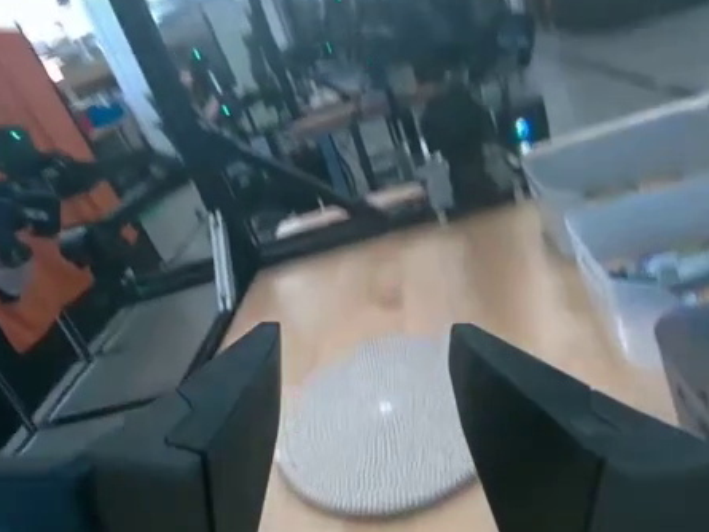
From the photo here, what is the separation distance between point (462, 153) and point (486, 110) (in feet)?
0.217

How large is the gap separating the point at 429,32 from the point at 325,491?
434 mm

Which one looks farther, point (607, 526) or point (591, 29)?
point (591, 29)

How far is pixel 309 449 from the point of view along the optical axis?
16.05 inches

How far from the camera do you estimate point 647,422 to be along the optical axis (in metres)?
0.066

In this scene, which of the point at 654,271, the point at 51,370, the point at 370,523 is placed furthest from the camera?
the point at 51,370

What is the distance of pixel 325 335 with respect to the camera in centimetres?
56.8

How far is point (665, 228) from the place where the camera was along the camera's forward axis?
0.503 m

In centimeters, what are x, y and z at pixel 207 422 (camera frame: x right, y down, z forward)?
(-1.9, 2.0, 6.4)

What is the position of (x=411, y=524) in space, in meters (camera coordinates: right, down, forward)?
(0.036, 0.164, 0.329)

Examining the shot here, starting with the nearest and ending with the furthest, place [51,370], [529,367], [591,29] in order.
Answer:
[529,367] < [51,370] < [591,29]

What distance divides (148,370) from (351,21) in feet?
7.170

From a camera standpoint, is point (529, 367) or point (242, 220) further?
point (242, 220)

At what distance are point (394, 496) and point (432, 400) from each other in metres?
0.092

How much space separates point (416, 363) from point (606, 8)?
194.68 inches

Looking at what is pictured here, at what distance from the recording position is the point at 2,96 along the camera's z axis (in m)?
2.082

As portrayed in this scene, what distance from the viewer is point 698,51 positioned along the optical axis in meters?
3.691

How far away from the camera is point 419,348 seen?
1.588ft

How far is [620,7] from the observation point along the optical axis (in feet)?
14.320

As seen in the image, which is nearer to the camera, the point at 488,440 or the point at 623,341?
the point at 488,440

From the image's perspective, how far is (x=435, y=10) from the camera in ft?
1.698

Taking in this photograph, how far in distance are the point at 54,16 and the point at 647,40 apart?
4.437 meters

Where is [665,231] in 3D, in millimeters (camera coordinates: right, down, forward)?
(294, -32, 504)
